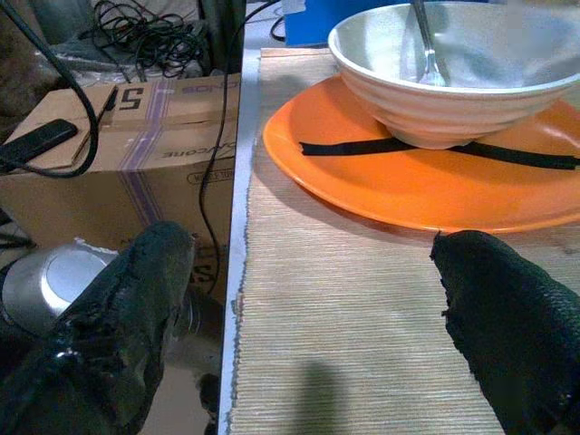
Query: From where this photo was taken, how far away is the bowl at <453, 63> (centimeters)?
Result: 27.9
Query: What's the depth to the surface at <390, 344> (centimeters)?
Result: 15.6
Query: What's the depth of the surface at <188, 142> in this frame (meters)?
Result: 0.615
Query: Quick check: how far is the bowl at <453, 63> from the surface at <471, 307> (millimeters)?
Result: 255
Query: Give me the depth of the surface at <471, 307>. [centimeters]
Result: 8.1
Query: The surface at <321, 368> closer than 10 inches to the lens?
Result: yes
